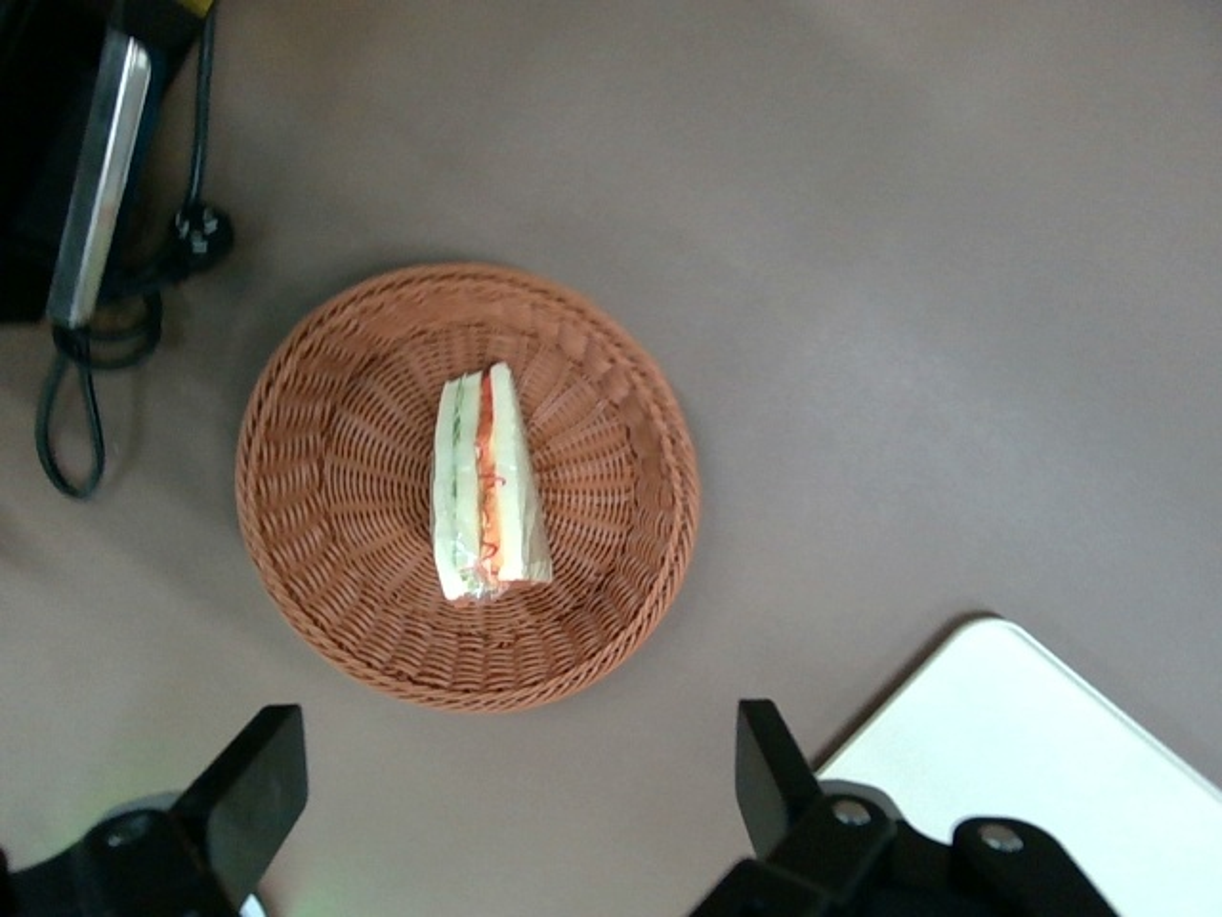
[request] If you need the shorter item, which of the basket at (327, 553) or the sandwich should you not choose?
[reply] the basket
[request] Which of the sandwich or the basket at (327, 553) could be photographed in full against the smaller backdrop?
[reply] the sandwich
